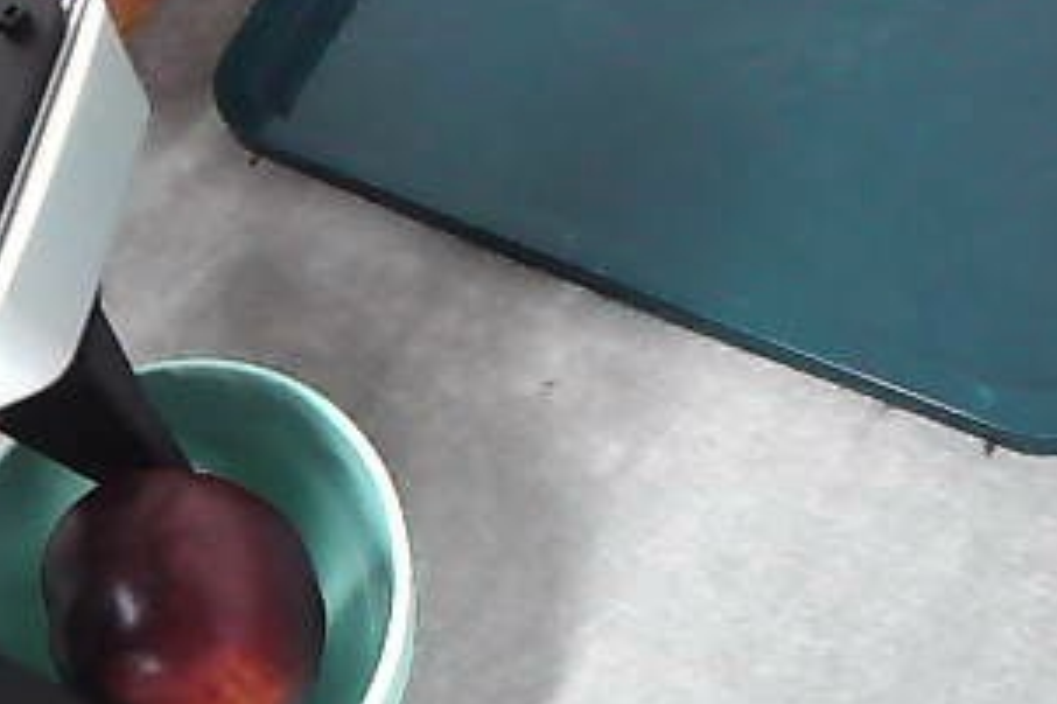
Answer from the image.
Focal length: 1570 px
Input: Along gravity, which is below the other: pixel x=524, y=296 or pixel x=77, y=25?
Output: pixel x=524, y=296
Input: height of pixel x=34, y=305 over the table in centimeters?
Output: 17.9
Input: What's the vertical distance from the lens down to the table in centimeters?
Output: 35.5
